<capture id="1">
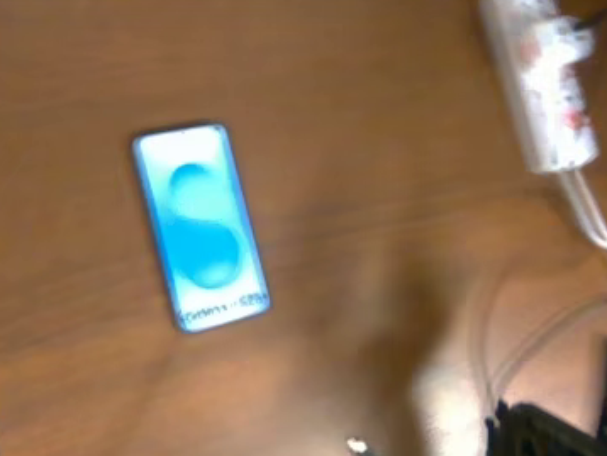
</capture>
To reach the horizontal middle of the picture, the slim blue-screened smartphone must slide right.
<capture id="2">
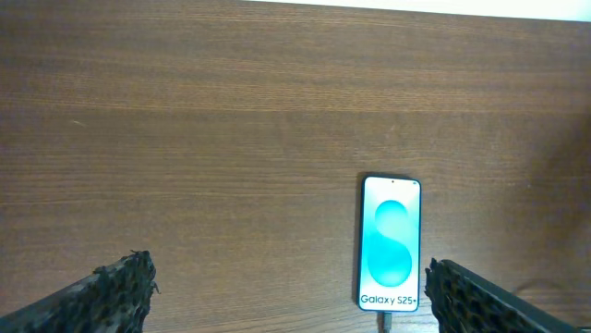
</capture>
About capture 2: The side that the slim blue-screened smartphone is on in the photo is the right.
